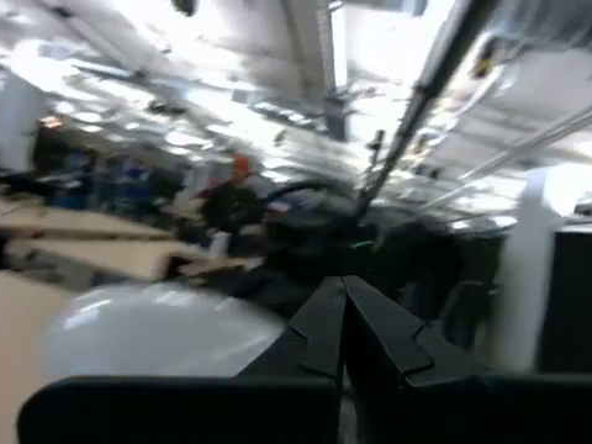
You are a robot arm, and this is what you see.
Checking the spot at pixel (587, 238) against the spot at pixel (27, 299), the one with less depth is the spot at pixel (27, 299).
The spot at pixel (89, 123) lies at roughly 15.7 ft from the camera.
The distance separating the spot at pixel (286, 218) and the spot at pixel (89, 123) is roughly 17.2 ft.
In the comparison between the spot at pixel (15, 411) and the spot at pixel (16, 221), the closer to the camera is the spot at pixel (15, 411).
Between the spot at pixel (188, 136) and the spot at pixel (286, 218), the one closer to the camera is the spot at pixel (286, 218).
The segment joining the spot at pixel (188, 136) and the spot at pixel (587, 238) has a length of 13.9 ft.
The 3D distance between the spot at pixel (15, 411) and the spot at pixel (16, 221) comes to 6.3 ft.
